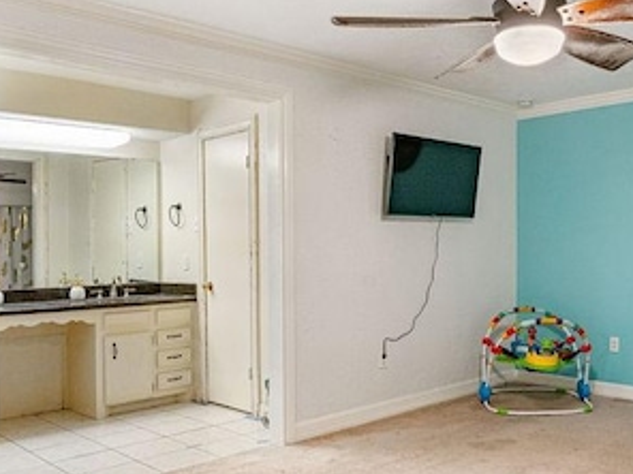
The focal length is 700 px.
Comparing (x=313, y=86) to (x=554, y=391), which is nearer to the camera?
(x=313, y=86)

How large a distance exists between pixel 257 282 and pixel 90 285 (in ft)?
5.70

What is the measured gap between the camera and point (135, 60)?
145 inches

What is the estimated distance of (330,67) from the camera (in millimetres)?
4437

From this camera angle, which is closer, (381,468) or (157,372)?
(381,468)

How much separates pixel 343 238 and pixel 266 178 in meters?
0.61

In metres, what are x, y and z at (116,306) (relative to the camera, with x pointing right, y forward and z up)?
(-1.36, 5.18, -0.51)

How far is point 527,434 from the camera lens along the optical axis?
409 centimetres

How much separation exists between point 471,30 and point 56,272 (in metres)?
3.57

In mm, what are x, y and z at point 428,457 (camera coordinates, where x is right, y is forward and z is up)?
(619, 3713, -1220)

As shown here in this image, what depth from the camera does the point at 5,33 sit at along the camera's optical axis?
3320mm

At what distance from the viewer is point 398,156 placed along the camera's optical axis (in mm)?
4711

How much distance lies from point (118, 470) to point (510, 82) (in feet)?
11.4

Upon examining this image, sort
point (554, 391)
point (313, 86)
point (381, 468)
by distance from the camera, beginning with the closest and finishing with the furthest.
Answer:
point (381, 468) < point (313, 86) < point (554, 391)

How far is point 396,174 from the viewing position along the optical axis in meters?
4.71

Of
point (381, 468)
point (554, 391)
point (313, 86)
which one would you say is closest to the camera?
point (381, 468)

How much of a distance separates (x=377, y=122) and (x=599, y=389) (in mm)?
2627

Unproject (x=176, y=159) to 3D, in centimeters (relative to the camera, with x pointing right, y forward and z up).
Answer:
(-106, 585, 59)

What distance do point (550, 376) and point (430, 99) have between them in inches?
96.5

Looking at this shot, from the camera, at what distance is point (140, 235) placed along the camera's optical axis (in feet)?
19.7

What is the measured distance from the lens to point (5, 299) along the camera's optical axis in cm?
535

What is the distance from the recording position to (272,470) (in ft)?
11.9
